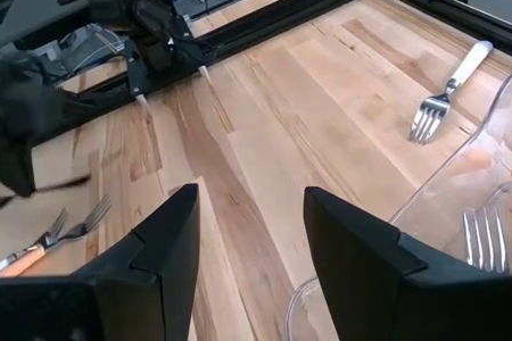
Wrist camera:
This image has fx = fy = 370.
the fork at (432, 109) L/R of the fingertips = right
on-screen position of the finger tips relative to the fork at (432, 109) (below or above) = below
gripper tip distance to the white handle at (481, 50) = 42.2 centimeters
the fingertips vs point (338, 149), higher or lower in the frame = lower
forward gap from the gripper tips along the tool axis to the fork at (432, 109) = 26.2 centimeters
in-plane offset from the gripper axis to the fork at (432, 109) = right by 19.8 centimeters; down by 5.0 centimeters
